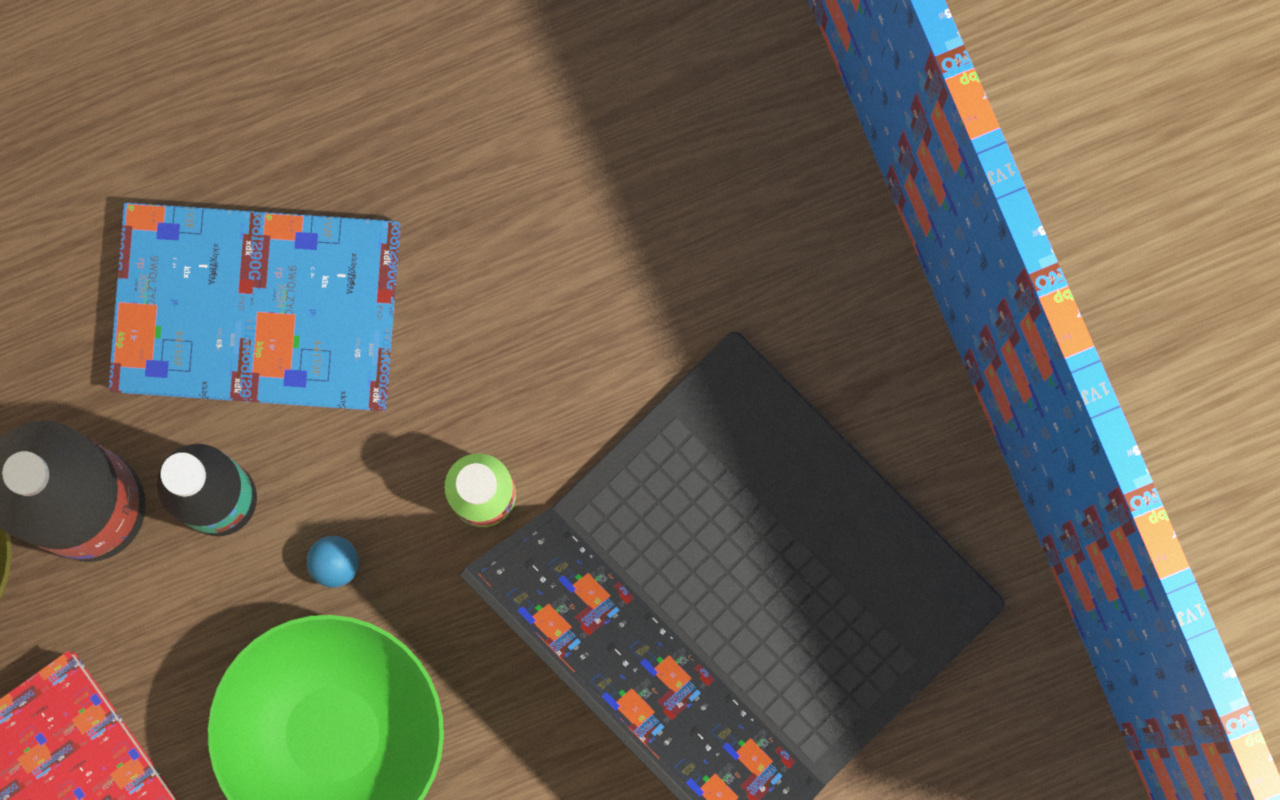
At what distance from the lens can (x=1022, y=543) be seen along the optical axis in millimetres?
3063

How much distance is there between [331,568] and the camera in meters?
3.026

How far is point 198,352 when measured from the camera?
3063mm

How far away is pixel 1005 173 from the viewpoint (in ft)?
8.320

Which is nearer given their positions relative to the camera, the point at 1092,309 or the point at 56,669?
the point at 56,669

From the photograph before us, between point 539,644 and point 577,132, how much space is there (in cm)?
44.4

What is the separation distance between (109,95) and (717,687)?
2.178 ft

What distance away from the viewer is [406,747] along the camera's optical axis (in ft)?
9.960

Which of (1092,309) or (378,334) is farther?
(1092,309)

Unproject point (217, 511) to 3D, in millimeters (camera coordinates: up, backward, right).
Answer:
(-82, -2922, -312)

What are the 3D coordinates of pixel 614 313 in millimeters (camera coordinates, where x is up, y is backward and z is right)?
(67, -3083, -20)

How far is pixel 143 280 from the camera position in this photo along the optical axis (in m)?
3.069

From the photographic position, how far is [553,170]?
3095 millimetres

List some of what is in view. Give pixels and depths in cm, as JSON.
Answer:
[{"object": "bottle", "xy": [206, 490], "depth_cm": 288.3}]

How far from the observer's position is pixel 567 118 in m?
3.099

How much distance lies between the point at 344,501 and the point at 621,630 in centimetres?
25.0

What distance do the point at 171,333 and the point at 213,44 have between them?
0.233 meters
